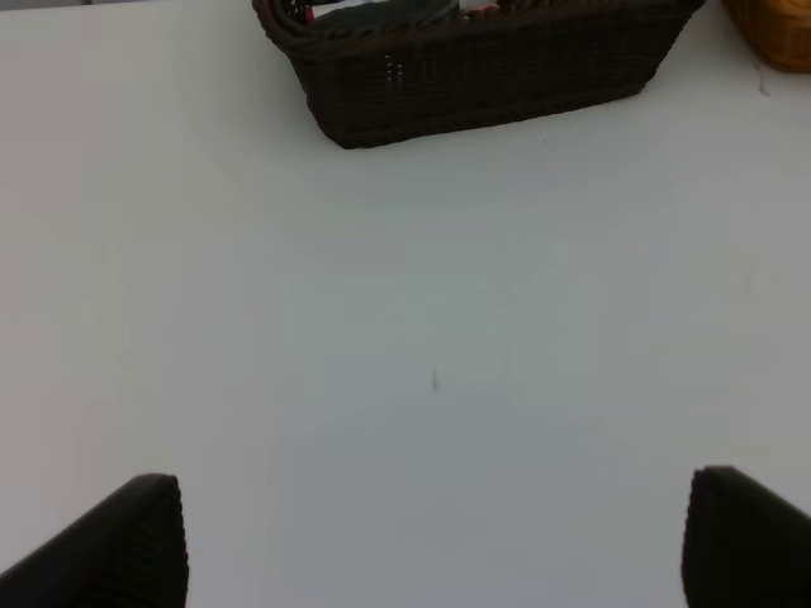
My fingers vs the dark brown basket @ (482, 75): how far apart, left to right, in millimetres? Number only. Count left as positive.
-42
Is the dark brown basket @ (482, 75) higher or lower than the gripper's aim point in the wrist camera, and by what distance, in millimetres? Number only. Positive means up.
21
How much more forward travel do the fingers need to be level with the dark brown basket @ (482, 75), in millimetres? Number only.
395
